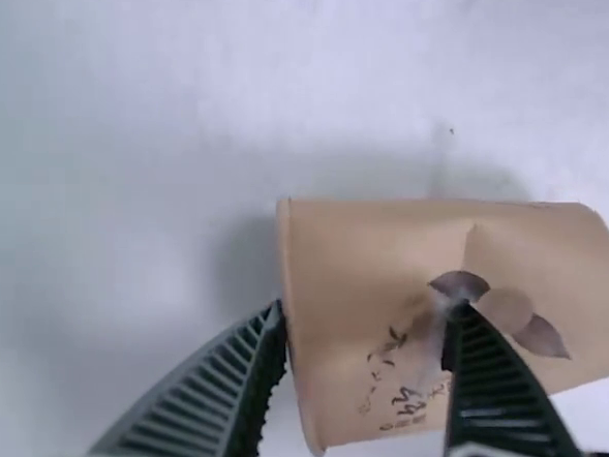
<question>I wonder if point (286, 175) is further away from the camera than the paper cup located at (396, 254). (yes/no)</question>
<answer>yes</answer>
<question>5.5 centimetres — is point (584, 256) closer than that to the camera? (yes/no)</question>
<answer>no</answer>
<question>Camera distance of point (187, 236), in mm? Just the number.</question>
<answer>167</answer>
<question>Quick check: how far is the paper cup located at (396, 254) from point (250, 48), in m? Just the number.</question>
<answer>0.077</answer>
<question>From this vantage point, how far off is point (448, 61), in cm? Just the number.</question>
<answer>14.3</answer>
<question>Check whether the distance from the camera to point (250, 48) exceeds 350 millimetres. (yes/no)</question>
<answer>no</answer>
